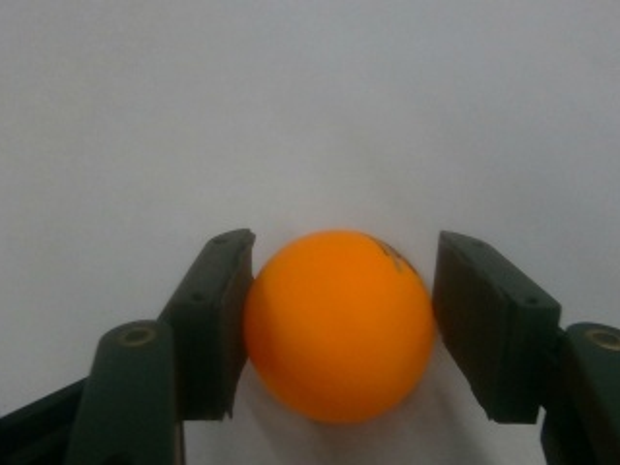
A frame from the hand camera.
In this picture, how far from the camera is pixel (70, 47)? 15.5cm
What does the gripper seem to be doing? Grasping or releasing a ball
From this vantage point, how far off is the orange ball at (336, 328)? 7.5cm
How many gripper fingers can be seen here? There are two gripper fingers in view.
Compare the depth of pixel (159, 37) and pixel (18, 343). Which is farther? Pixel (159, 37)
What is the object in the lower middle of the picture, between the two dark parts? It is an orange ball with a small dark marking on it.
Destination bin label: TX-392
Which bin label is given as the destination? TX-392
